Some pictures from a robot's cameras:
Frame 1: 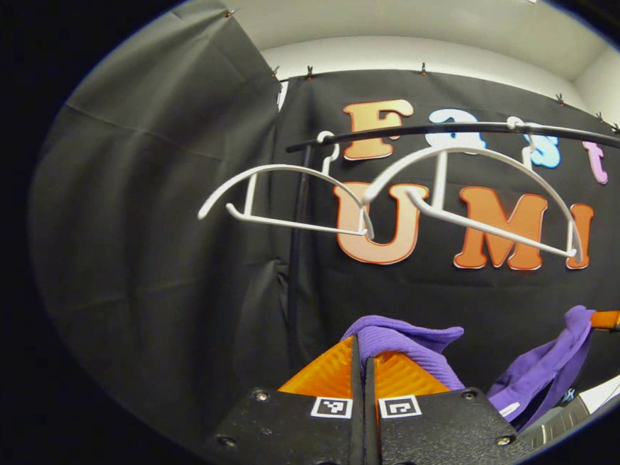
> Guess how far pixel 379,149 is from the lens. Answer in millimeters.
704
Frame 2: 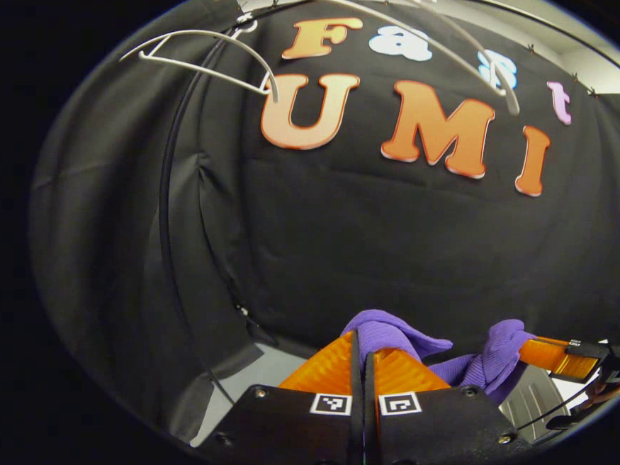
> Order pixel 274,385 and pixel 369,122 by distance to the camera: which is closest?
pixel 369,122
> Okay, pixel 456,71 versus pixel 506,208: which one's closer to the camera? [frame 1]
pixel 506,208
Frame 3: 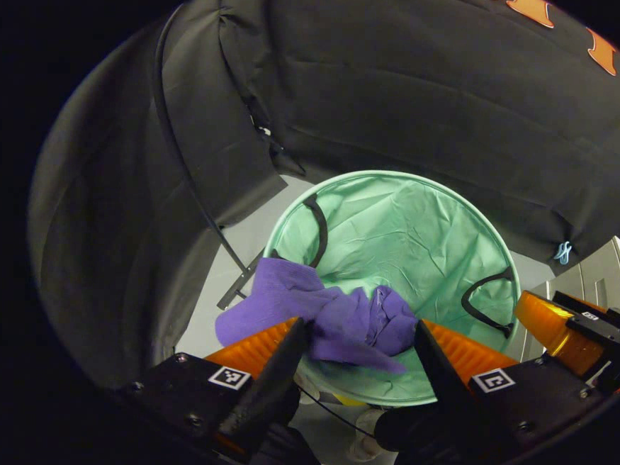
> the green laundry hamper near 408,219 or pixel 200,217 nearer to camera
green laundry hamper near 408,219
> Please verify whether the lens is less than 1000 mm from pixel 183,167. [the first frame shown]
yes
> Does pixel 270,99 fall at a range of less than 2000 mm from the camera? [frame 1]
yes
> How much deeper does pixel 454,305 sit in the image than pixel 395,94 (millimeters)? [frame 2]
124
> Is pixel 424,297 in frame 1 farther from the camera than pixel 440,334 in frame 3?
yes
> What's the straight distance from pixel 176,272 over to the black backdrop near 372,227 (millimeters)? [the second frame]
696
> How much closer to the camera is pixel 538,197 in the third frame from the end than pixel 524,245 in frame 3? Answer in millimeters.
138
